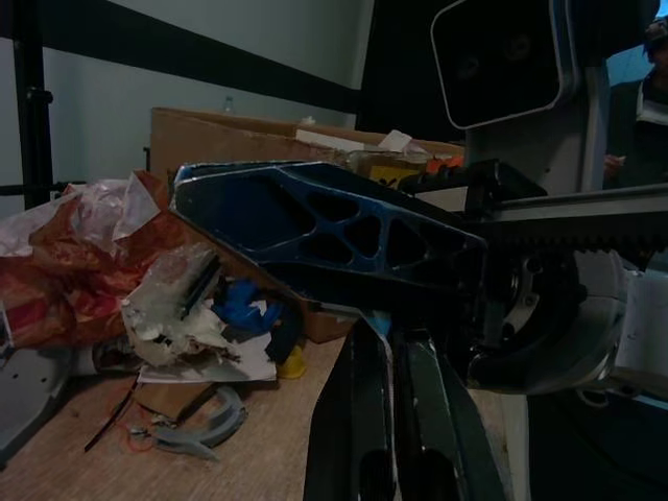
Q1. Do you see a wrapper anywhere?
A1. Yes.

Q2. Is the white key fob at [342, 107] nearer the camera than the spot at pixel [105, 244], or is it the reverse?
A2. This image doesn't seem to have a white key fob in it.

